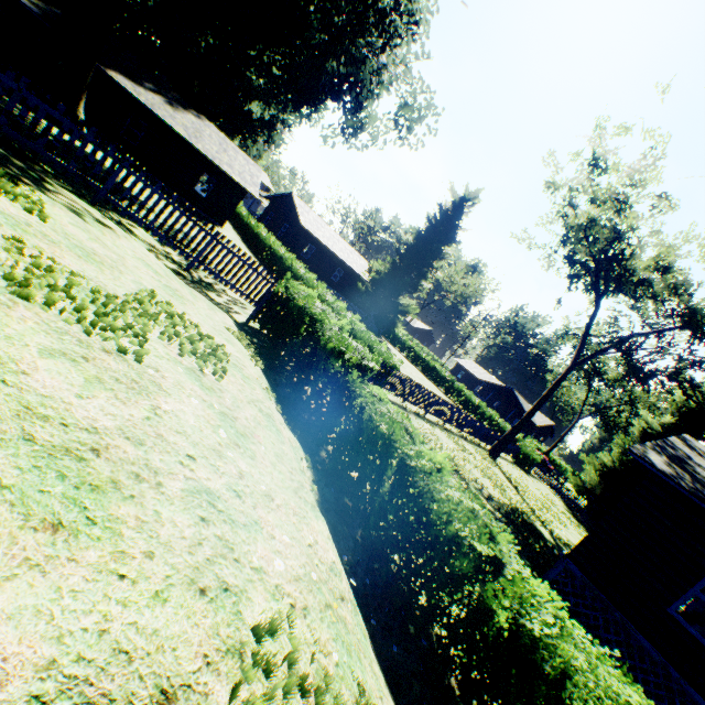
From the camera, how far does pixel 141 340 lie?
351cm

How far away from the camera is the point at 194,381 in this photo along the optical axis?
3.82 m

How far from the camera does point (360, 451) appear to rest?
639 cm

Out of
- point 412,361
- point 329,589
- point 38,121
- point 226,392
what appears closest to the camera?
point 329,589

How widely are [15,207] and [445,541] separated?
22.6 feet

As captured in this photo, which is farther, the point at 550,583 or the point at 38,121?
the point at 550,583

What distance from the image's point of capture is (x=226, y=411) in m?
3.91

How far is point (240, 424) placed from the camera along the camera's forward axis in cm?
396

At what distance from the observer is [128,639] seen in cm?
136

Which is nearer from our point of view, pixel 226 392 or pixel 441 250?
pixel 226 392

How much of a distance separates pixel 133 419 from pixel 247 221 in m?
35.6

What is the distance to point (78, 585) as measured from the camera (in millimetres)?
1376

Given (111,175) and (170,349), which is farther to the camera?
(111,175)

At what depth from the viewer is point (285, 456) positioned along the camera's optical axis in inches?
183

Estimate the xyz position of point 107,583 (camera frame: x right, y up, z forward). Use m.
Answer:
(-1.01, -0.95, 1.46)

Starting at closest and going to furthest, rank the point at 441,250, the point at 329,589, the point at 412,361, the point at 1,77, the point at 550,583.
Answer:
1. the point at 329,589
2. the point at 1,77
3. the point at 550,583
4. the point at 441,250
5. the point at 412,361

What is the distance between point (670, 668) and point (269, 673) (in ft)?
38.2

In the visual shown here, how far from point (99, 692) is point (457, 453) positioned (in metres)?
18.1

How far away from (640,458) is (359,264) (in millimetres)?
39373

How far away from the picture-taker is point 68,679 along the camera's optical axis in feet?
3.79

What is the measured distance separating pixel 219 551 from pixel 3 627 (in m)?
1.01

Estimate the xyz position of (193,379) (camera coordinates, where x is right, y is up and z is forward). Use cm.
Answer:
(-174, -30, 385)

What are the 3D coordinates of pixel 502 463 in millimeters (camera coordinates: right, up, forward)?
(11204, -8249, 26266)
